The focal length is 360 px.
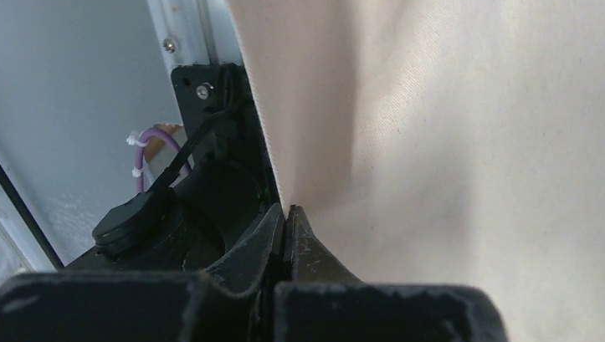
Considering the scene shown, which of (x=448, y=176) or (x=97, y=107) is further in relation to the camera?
(x=97, y=107)

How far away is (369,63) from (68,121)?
31.8 centimetres

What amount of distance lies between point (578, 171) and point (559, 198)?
0.019 m

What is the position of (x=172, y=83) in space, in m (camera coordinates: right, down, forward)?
(-0.098, -0.066, 0.272)

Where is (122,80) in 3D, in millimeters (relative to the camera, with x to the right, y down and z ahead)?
(-150, -75, 300)

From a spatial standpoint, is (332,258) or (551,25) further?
(551,25)

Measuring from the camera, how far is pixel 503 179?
20.8 centimetres

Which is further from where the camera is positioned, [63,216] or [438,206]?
[63,216]

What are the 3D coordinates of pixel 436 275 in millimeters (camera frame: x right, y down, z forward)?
(92, 72, 248)

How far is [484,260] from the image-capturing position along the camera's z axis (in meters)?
0.237

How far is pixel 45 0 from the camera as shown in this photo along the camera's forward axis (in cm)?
28.8

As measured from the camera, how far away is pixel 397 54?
0.190 m

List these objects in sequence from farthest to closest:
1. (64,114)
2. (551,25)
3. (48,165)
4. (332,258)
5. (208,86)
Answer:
(48,165)
(64,114)
(208,86)
(551,25)
(332,258)

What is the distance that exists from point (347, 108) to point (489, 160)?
0.087 m

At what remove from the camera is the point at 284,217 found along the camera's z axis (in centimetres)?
12.4

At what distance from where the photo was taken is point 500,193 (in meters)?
0.213

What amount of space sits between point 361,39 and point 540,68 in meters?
0.089

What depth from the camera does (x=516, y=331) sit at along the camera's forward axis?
0.838 ft

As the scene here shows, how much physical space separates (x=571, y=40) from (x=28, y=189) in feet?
1.915

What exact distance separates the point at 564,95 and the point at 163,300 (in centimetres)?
21.2

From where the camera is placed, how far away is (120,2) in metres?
0.260

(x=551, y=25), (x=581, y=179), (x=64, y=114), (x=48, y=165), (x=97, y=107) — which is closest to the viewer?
(x=551, y=25)

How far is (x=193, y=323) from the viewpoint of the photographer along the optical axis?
3.4 cm
